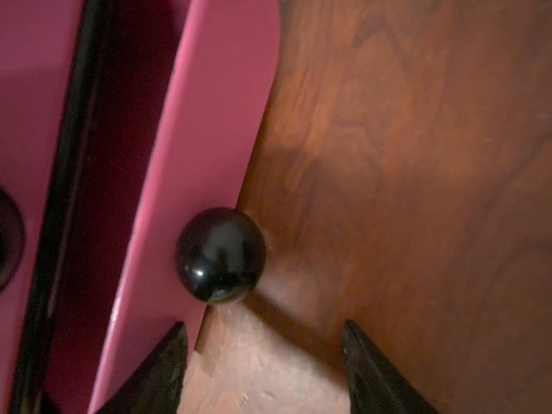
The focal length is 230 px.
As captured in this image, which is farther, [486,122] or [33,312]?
[486,122]

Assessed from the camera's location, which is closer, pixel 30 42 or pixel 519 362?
pixel 30 42

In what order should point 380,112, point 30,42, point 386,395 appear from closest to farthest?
point 30,42, point 386,395, point 380,112

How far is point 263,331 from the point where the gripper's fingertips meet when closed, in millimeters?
16

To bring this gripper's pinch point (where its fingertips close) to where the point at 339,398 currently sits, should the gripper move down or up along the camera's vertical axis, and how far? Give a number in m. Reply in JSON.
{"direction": "down", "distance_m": 0.026}

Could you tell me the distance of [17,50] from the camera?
0.046m

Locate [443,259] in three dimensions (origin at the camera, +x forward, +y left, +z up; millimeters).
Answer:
(88, -61, -18)

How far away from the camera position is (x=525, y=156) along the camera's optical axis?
0.266 ft

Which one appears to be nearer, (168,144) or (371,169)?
(168,144)

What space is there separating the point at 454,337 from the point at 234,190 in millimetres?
96

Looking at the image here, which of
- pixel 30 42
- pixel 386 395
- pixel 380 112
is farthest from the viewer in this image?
pixel 380 112

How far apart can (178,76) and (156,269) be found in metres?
0.054

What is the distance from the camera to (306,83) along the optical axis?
0.105 metres

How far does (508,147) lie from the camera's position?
0.083 m

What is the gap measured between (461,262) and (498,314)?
0.018 meters

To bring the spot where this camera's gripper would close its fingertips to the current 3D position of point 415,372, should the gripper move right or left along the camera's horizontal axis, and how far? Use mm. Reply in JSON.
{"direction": "right", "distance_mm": 56}

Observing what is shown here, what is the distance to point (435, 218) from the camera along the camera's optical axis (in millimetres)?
89

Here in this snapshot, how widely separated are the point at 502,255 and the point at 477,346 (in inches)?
1.21

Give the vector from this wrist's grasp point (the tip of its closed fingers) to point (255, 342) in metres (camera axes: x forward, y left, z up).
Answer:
(0.016, 0.006, -0.011)

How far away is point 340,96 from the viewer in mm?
100

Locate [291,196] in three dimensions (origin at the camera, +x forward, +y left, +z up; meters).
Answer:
(0.107, -0.007, 0.005)

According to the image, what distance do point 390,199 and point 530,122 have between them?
0.157 feet

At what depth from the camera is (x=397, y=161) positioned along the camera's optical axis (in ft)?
0.306

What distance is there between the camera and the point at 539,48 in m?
0.080

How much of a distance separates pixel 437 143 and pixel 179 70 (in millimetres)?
91

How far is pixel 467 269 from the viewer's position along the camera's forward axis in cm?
8.6

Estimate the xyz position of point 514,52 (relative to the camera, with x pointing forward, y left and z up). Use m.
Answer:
(0.082, -0.081, 0.049)
